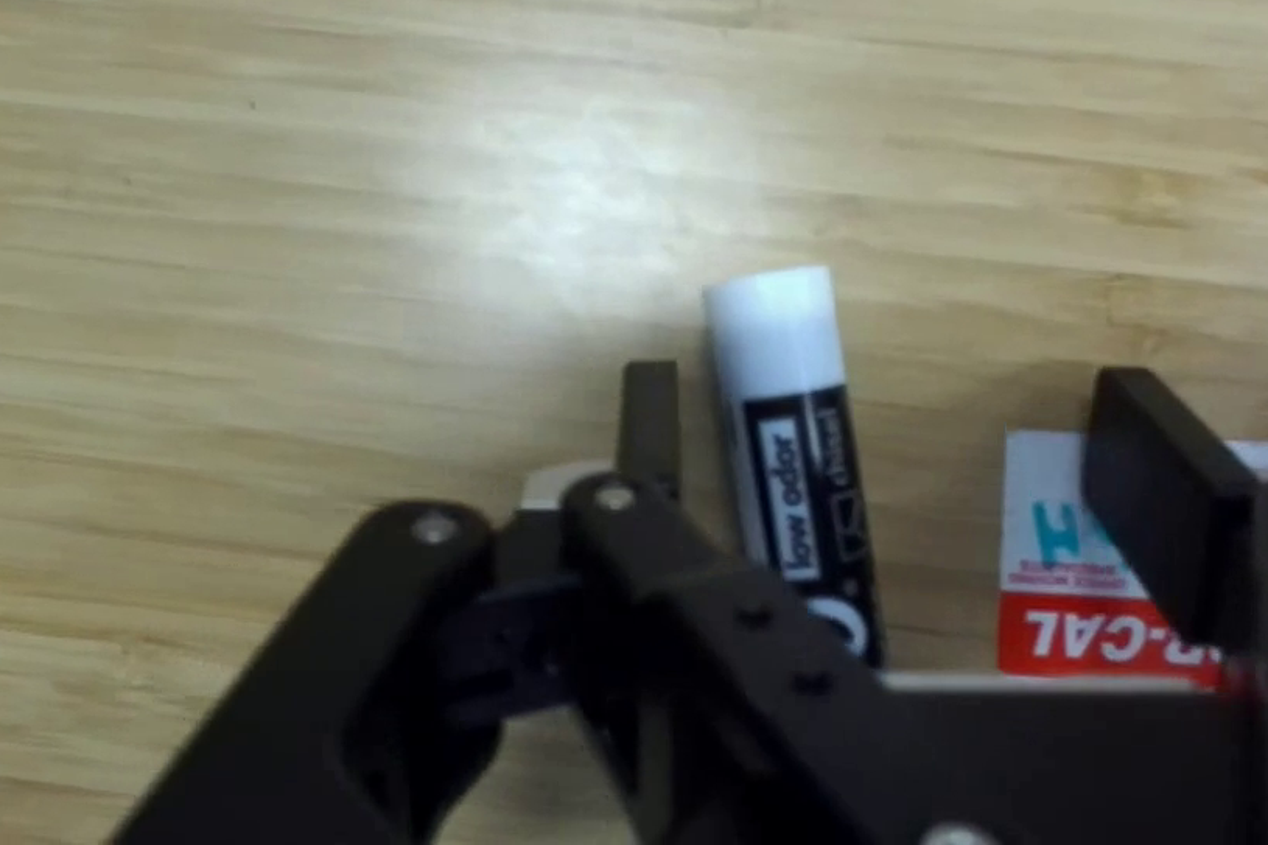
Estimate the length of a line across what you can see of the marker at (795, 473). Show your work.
Real size ≈ 1.7 cm
Opposite edges: (732, 483), (857, 464)
Size in the image = sqrt((857 - 732)^2 + (483 - 464)^2) = 126 px
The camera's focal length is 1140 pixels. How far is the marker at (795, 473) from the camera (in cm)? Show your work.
Distance = focal length * real size / size in the image = 1140 * 1.7 / 126 = 15.4 cm
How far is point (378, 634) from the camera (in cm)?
9.9
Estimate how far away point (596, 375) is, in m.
0.171
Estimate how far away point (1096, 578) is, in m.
0.167
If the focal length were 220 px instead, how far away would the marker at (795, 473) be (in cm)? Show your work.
Distance = focal length * real size / size in the image = 220 * 1.7 / 126 = 3.0 cm
